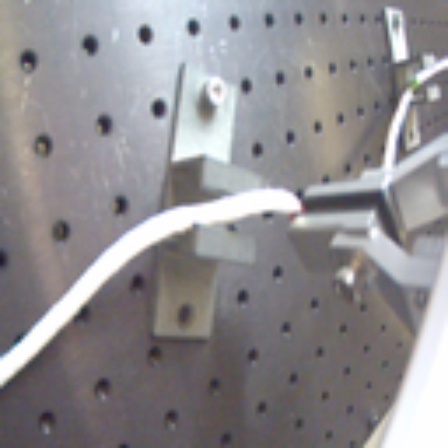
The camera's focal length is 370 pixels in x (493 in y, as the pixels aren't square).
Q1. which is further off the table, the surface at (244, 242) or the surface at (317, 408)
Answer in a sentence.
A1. Of the surface at (244, 242) and the surface at (317, 408), the surface at (244, 242) is higher.

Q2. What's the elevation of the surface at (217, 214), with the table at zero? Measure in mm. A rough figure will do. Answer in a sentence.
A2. Measured up from the table, the surface at (217, 214) is at 38 mm.

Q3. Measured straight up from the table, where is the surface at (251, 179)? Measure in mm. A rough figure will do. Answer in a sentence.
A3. The surface at (251, 179) is 29 mm above the table.

